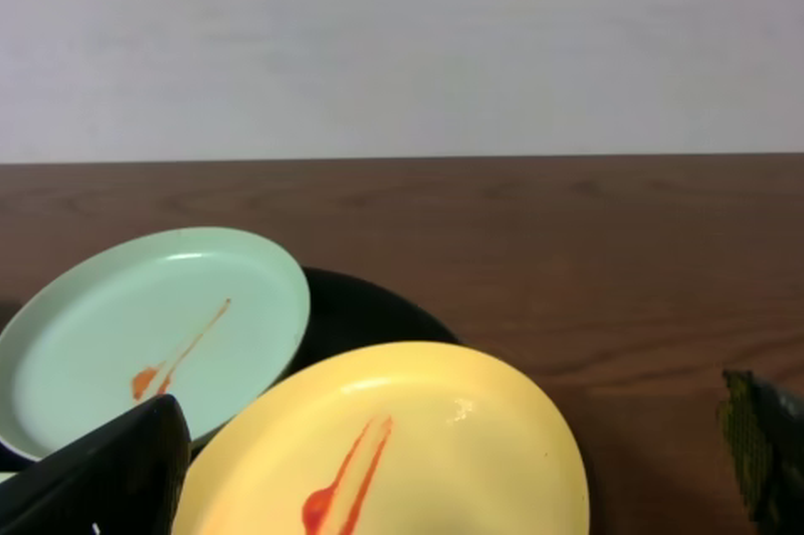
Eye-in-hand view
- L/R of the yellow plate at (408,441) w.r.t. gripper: left
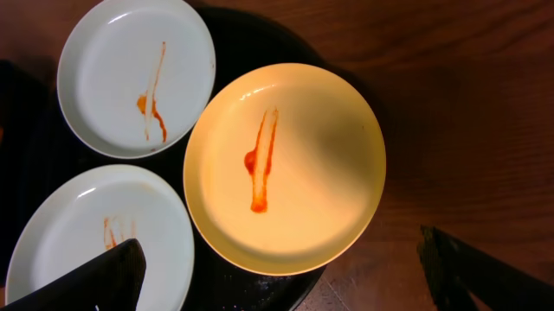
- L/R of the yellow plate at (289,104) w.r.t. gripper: right
